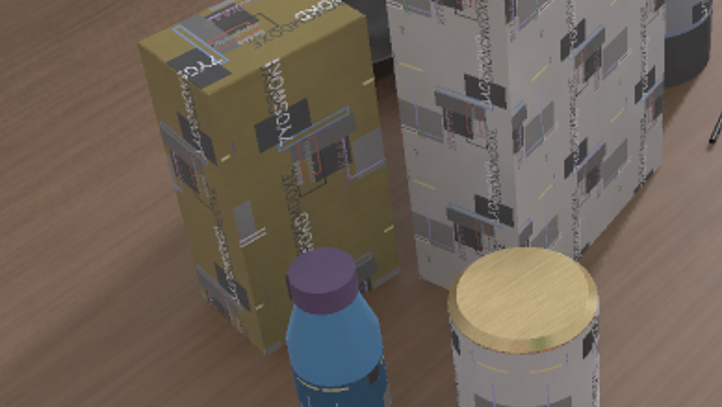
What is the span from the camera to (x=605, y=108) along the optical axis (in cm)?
77.0

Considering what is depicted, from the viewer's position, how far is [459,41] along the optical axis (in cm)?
67.7

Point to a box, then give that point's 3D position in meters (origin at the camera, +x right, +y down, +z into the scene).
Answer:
(271, 145), at (-0.044, -0.028, 0.708)

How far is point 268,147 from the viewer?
2.318ft

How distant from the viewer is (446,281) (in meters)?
0.797

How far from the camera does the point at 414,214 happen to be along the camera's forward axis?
0.779m

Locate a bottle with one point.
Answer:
(340, 374)

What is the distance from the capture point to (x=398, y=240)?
33.02 inches

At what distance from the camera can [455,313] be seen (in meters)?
0.617

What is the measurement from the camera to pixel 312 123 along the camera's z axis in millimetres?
718

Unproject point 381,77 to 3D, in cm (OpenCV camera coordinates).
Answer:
(1.4, -8.3, 93.7)
